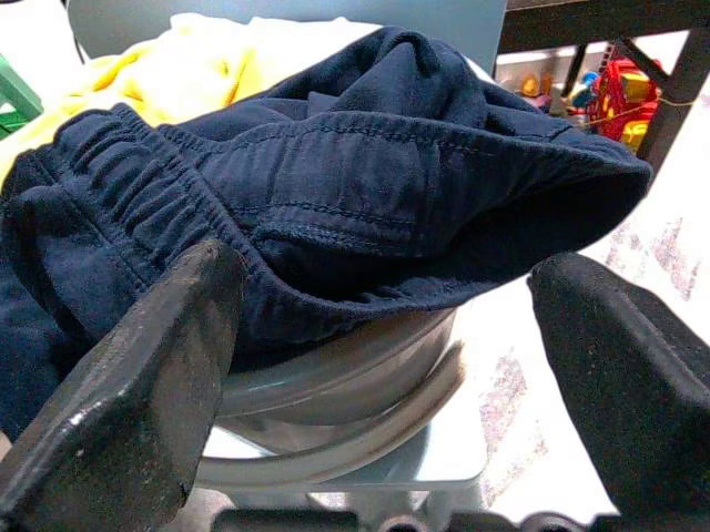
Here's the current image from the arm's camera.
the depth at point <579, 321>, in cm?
Looks like 8.4 cm.

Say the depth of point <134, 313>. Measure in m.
It's roughly 0.071 m from the lens.

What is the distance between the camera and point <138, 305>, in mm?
Its depth is about 73 mm.

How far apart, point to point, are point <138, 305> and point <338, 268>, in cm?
The distance is about 8.8 cm.

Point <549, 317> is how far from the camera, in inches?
Roughly 3.8 in.

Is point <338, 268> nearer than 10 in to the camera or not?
yes

